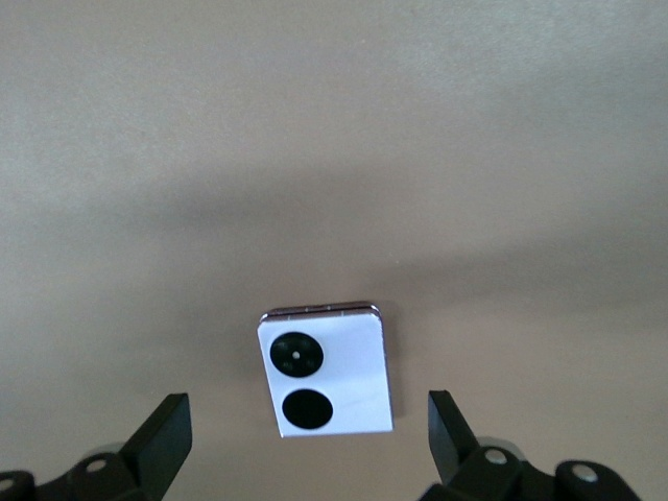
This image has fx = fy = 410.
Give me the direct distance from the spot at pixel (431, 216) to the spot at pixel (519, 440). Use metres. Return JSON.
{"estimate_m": 0.16}
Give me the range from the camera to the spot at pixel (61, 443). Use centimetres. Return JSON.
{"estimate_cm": 29}
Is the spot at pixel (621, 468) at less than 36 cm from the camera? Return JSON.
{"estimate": true}
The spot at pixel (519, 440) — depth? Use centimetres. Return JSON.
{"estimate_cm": 26}
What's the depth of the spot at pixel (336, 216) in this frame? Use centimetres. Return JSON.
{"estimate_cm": 22}
